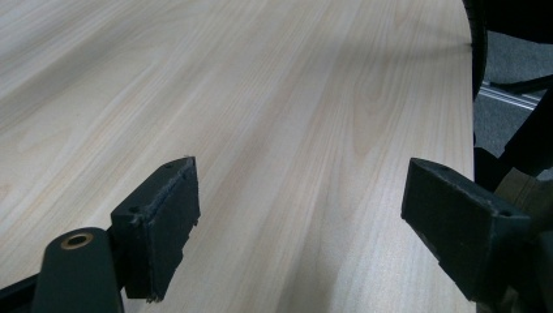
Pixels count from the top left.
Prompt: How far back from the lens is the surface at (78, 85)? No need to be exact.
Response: 0.19 m

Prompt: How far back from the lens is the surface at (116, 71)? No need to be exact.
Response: 0.20 m

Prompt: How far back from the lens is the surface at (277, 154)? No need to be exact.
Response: 0.17 m

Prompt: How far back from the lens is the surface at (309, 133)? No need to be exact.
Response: 0.18 m

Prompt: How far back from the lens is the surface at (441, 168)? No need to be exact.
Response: 0.09 m

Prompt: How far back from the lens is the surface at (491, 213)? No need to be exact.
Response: 0.07 m

